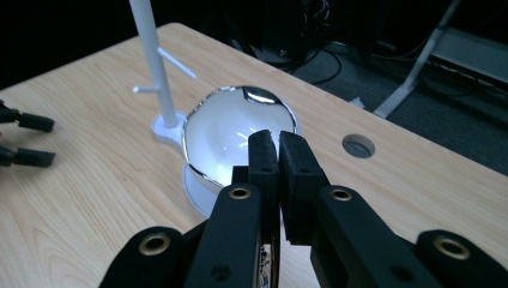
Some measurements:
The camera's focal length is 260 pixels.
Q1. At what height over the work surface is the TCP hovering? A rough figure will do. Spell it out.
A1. twenty-one centimetres

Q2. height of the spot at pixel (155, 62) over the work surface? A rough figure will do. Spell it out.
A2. twelve centimetres

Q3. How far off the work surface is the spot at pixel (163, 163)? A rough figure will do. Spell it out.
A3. zero centimetres

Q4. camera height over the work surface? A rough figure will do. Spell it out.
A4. thirty centimetres

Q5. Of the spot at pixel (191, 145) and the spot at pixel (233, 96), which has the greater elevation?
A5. the spot at pixel (233, 96)

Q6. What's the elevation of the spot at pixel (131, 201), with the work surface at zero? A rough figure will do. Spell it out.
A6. zero centimetres

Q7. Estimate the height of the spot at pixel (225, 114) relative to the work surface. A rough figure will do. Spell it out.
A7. eight centimetres

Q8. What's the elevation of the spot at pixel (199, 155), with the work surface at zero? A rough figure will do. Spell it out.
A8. seven centimetres

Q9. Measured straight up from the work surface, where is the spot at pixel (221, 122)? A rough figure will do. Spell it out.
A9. seven centimetres

